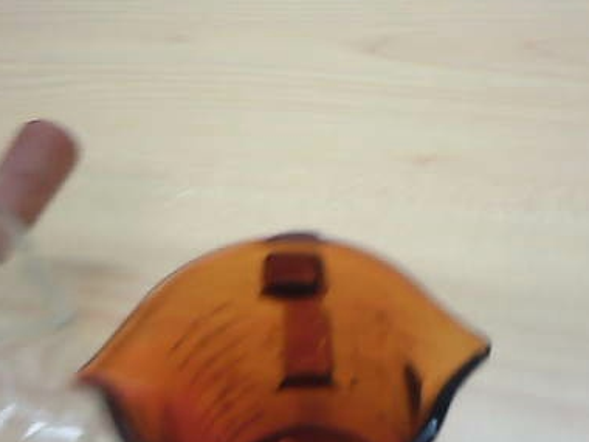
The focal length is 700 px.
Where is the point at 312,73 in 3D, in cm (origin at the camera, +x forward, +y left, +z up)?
(30.2, -0.8, 6.3)

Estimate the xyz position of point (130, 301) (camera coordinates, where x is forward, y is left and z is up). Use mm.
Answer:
(216, 50, -25)

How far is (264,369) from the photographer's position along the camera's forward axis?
6.32 inches

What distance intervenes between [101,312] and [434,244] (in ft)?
0.344

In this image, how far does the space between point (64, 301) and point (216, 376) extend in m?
0.089

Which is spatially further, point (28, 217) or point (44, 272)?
point (44, 272)

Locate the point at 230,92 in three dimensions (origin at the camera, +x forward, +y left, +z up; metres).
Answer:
(0.296, 0.027, 0.054)

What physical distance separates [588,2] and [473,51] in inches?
2.63

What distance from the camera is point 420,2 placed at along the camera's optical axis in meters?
0.338

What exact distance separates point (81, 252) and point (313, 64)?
13.3 centimetres

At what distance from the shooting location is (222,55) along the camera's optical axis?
0.320 meters

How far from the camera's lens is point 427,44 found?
0.310m

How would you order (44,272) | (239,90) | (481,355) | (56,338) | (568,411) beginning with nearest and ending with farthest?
1. (481,355)
2. (568,411)
3. (56,338)
4. (44,272)
5. (239,90)

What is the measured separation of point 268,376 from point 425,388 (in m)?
0.053

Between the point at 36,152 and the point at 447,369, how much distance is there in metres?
0.135

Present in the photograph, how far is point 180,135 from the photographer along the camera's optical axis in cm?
27.7

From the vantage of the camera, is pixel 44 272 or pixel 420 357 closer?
pixel 420 357

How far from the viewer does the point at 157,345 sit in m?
0.128

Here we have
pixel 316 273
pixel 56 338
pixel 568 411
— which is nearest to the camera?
pixel 316 273

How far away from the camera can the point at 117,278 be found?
0.732 ft

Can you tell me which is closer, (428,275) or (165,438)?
(165,438)

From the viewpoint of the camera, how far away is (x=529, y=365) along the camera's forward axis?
7.30 inches

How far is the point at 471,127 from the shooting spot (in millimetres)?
262
